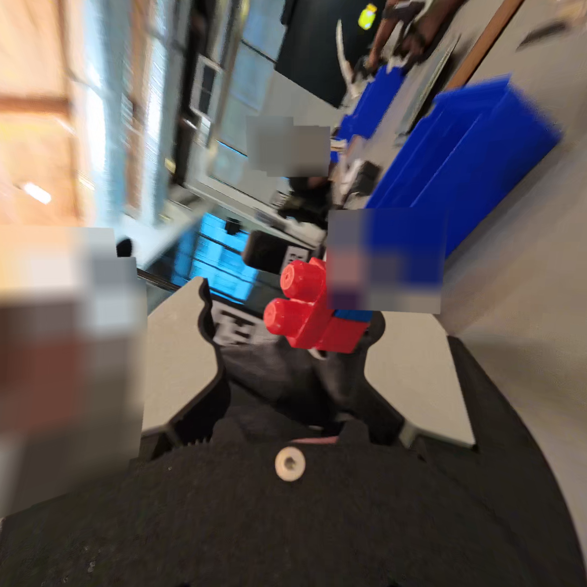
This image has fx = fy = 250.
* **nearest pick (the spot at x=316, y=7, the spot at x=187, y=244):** the spot at x=316, y=7
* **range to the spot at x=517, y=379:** 0.2 m
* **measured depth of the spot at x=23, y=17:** 2.0 m
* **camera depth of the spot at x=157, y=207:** 3.6 m
